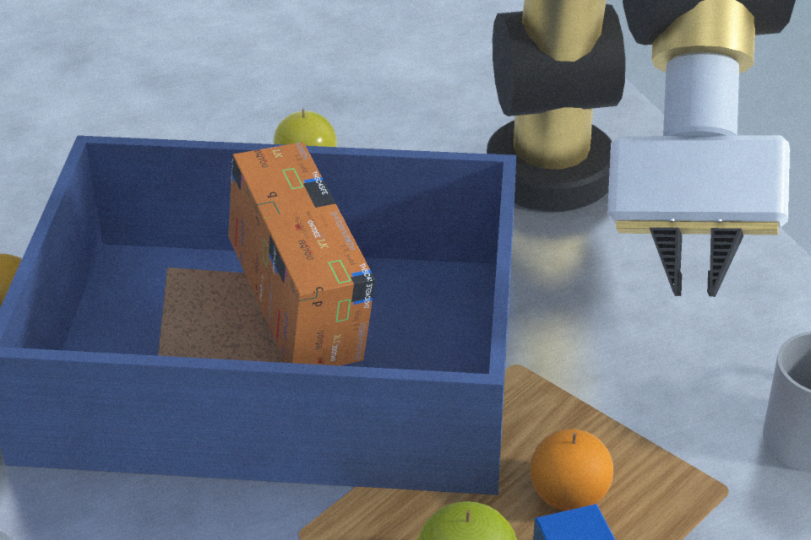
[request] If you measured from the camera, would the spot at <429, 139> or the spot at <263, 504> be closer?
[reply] The spot at <263, 504>.
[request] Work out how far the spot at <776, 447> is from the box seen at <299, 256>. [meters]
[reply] Around 0.42 m.
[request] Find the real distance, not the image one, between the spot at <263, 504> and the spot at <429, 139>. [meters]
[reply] Around 0.53 m.
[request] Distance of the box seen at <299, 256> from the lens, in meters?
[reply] Around 1.18 m.
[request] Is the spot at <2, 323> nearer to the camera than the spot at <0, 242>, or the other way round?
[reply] The spot at <2, 323>.
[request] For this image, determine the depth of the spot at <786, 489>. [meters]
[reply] Around 1.24 m.
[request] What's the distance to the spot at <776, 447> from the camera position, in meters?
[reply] Around 1.26 m.
